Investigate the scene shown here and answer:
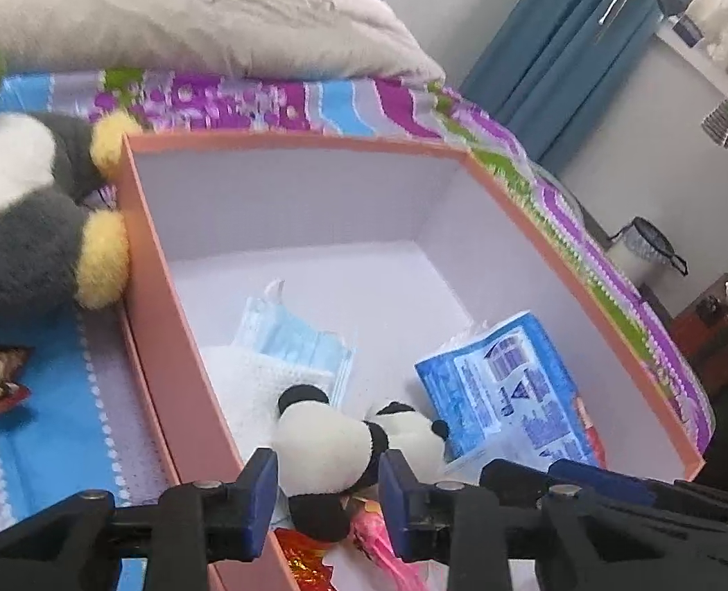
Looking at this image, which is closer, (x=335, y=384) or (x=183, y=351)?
(x=183, y=351)

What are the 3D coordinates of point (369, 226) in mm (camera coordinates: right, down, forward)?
(6, -63, 479)

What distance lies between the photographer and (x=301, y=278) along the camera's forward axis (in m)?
0.43

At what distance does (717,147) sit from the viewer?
1.69 metres

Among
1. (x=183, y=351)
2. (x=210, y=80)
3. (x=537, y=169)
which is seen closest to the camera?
(x=183, y=351)

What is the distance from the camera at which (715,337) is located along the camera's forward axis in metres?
1.34

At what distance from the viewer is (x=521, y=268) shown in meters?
0.43

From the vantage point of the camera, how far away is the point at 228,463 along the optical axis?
0.19 m

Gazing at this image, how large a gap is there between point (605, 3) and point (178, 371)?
2.08m

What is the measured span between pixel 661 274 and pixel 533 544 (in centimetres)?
225.3

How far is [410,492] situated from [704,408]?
2.339ft

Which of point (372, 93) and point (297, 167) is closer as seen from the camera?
point (297, 167)

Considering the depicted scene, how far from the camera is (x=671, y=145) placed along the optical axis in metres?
1.85

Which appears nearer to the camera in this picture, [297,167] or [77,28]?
[297,167]

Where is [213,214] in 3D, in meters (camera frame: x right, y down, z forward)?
(-0.110, -0.061, 0.371)

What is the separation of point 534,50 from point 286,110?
193.0 centimetres

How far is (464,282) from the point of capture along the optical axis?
0.49 meters

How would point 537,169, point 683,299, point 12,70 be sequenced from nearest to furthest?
1. point 12,70
2. point 537,169
3. point 683,299

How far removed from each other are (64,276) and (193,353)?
11.2 cm

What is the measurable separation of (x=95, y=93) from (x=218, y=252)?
0.819ft

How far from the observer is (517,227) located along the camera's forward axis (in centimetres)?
42.8

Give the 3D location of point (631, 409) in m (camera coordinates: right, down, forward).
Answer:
(0.204, 0.081, 0.350)

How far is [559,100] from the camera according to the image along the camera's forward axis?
6.649ft
